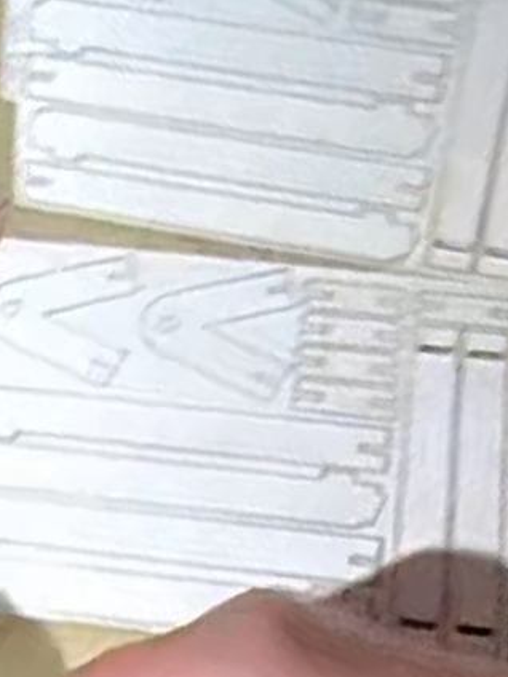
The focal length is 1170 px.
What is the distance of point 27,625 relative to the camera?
0.349 meters

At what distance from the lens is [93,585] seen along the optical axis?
1.155 feet

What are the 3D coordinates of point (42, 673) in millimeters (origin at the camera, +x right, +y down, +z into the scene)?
(-63, 99, 345)

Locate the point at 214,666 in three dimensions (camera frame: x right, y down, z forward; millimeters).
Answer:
(-9, 72, 254)

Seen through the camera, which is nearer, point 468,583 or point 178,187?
point 468,583

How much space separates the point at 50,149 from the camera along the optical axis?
0.404m

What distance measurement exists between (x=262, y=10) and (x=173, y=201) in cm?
7.2

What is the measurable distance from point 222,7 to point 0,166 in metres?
0.101

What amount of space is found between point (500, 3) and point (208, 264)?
0.414 ft

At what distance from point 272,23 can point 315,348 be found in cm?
10.5

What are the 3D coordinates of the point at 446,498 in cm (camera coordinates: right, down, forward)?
(6.0, 5.0, 36.2)

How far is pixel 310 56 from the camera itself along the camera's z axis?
377 millimetres

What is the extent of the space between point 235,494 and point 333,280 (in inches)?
3.21

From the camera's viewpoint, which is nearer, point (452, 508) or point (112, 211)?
point (452, 508)

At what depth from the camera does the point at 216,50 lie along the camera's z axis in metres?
0.381

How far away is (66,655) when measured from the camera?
34.6 cm

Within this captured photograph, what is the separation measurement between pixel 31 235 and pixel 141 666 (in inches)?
7.59

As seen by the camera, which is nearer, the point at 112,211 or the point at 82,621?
the point at 82,621

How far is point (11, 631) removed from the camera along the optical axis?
0.349 meters

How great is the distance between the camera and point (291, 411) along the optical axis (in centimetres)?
37.7

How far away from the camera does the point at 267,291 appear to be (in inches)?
15.63
